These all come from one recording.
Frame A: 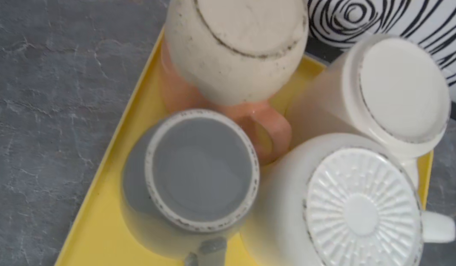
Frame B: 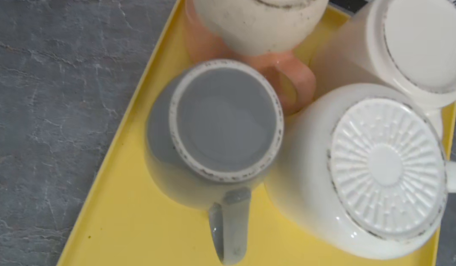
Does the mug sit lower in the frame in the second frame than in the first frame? no
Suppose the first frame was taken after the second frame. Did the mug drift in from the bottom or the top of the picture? the top
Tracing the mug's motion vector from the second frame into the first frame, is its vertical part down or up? down
